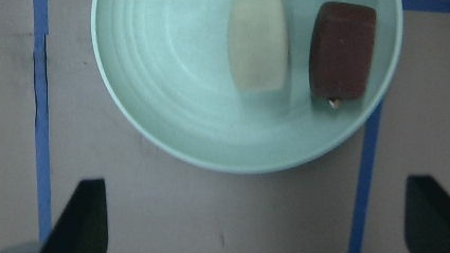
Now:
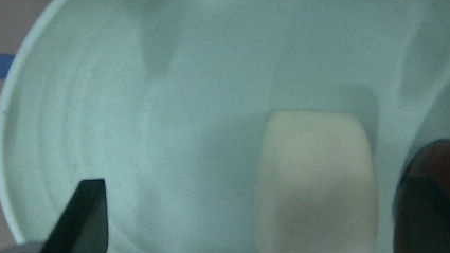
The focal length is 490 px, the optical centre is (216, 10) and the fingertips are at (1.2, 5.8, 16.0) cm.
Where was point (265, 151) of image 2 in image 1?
[231, 18]
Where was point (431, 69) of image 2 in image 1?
out of view
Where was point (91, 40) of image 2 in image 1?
out of view
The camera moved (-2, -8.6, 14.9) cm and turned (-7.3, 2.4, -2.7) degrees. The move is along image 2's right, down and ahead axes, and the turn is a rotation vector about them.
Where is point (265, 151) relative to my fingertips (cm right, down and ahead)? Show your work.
Match in image 1: (231, 18)
Lens distortion: small
Corrected for the turn = (231, 18) rotated by (7.3, -2.4, 2.7) degrees = (212, -44)
Parallax in y = -44 - 151 = -195 px
Pixels from centre = -44 - 10 = -54 px
Depth = (focal length · move down - pixels from centre · move ahead) / parallax = (490 · (-8.6) - (-54) · 14.9) / (-195) = (-4214 - (-804.6)) / (-195) = -3409.4 / (-195) = 17.5 cm
Right of the camera = (x - centre x) · depth / focal length = (265 - 216) · 17.5 / 490 = 1.8 cm
Down from the camera = (y - centre y) · depth / focal length = (151 - 10) · 17.5 / 490 = 5.0 cm
From the fingertips = (right, down, depth) - fingertips = (1.8, 5.0, 17.5) - (1.2, 5.8, 16.0) = (0.6, -0.8, 1.5) cm
Between the fingers? maybe
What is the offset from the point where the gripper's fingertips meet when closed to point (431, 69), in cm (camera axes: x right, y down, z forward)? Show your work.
Match in image 1: out of view, so can't triangulate
Depth by eye ≈ 17.5 cm
Right of the camera = (x - centre x) · depth / focal length = (431 - 216) · 17.5 / 490 = 7.7 cm
Down from the camera = (y - centre y) · depth / focal length = (69 - 10) · 17.5 / 490 = 2.1 cm
From the fingertips = (right, down, depth) - fingertips = (7.7, 2.1, 17.5) - (1.2, 5.8, 16.0) = (6.5, -3.7, 1.5) cm
Between the fingers? no
